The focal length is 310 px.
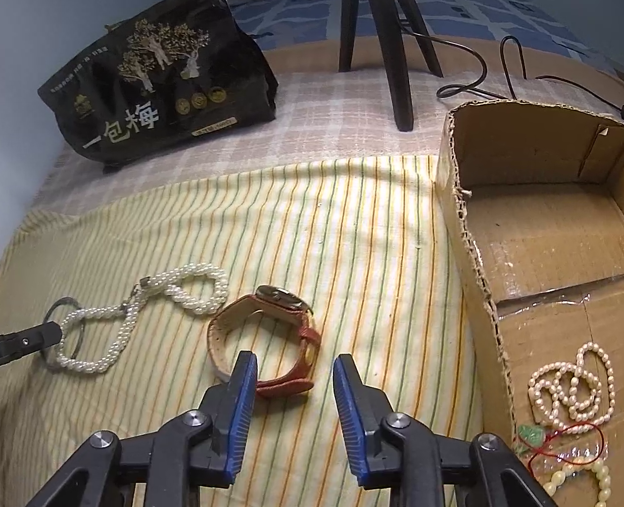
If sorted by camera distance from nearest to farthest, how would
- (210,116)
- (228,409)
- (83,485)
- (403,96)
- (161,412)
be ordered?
1. (83,485)
2. (228,409)
3. (161,412)
4. (403,96)
5. (210,116)

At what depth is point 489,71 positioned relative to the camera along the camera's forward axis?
0.862ft

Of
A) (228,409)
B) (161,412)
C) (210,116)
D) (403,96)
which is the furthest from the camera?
(210,116)

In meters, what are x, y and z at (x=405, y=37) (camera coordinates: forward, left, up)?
(0.332, -0.130, 0.293)

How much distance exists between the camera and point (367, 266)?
175mm

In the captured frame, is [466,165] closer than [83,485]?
No

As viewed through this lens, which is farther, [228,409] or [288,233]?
[288,233]

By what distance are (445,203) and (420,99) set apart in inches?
6.04

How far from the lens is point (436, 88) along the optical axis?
0.853 feet

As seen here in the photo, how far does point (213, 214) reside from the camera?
218 mm

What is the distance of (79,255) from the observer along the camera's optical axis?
24.1cm

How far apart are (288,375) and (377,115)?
0.222 metres

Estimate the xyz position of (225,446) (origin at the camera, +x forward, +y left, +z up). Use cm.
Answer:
(6.4, 2.1, -4.8)

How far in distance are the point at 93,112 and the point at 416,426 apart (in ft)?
1.215

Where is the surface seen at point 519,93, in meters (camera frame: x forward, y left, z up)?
(0.235, -0.215, 0.168)

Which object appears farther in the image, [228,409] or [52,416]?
[52,416]

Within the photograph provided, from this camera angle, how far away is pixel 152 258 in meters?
0.215

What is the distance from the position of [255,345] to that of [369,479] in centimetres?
11.2

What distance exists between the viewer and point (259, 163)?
24.4 centimetres

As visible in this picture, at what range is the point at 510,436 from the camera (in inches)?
2.66

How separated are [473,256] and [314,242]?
108mm

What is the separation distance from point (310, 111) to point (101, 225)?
22.9cm

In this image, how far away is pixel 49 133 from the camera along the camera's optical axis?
1.221ft
